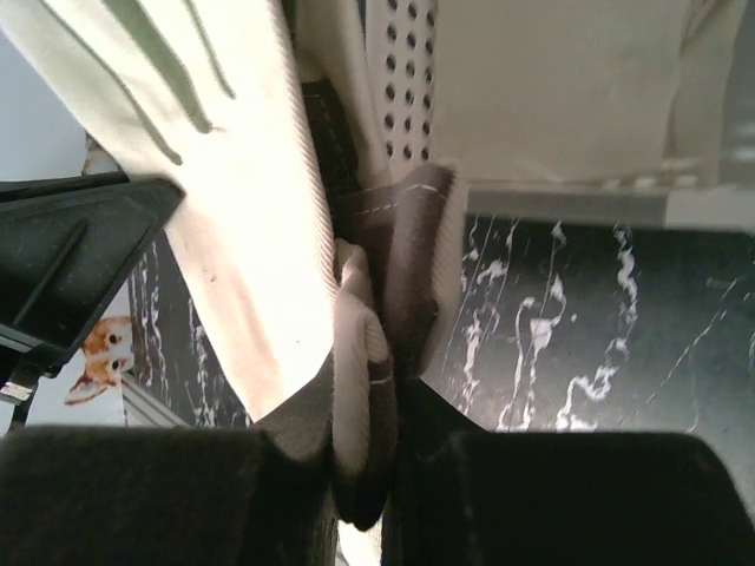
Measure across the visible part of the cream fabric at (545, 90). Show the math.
Physical size ≈ 13.0 cm
Edges: (435, 90), (723, 90)
Size in pixels = 723 − 435 = 288 px
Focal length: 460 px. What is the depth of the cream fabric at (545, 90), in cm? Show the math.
Distance = focal length × physical size ÷ size in pixels = 460 × 13.0 ÷ 288 = 20.8 cm
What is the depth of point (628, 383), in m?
0.252
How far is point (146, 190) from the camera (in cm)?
17.9
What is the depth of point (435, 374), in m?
0.342
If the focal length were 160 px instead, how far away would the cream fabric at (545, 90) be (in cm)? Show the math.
Distance = focal length × physical size ÷ size in pixels = 160 × 13.0 ÷ 288 = 7.2 cm
